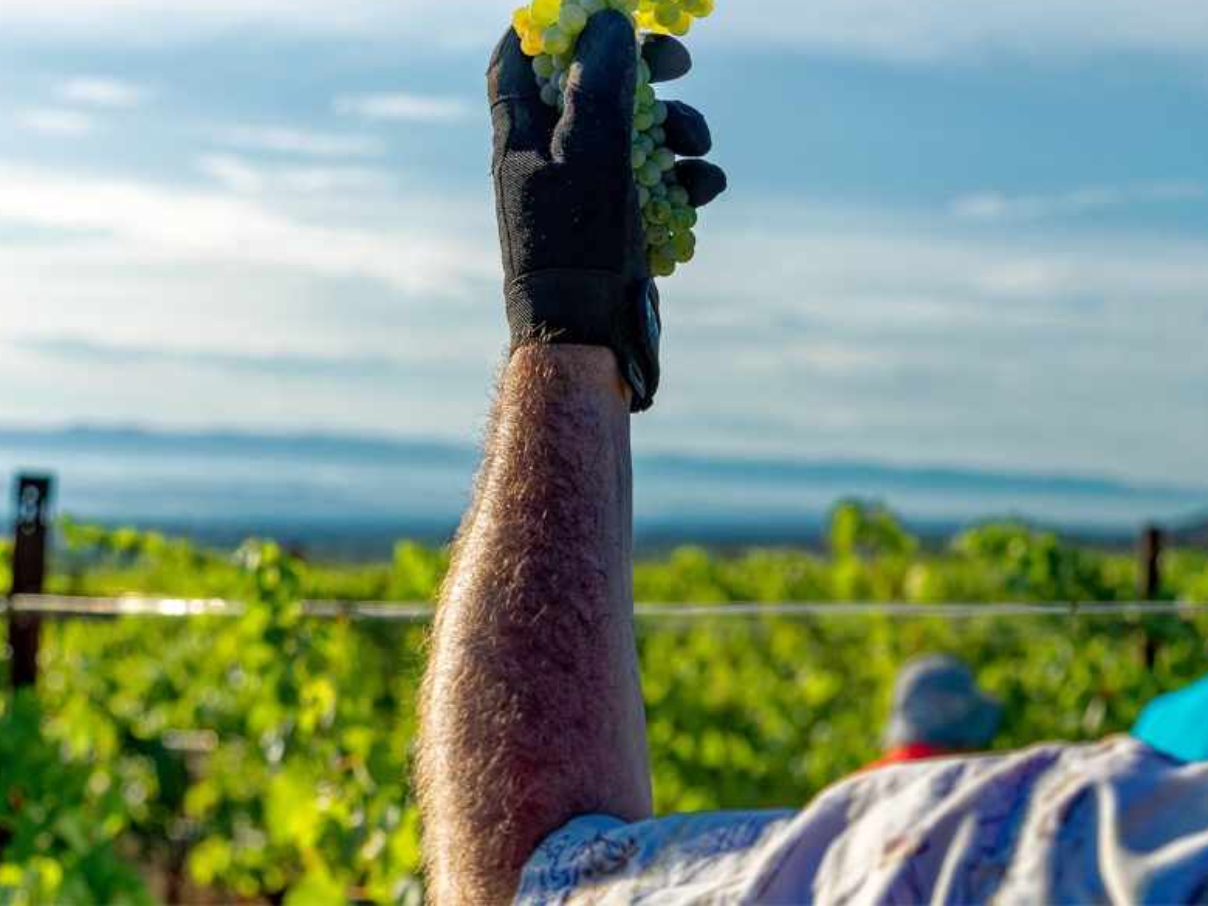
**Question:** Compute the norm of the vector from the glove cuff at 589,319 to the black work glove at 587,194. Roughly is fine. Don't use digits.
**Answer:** Two inches.

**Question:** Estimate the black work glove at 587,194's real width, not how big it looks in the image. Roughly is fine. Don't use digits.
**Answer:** Four inches.

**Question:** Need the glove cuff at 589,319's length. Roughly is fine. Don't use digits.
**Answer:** Three inches.

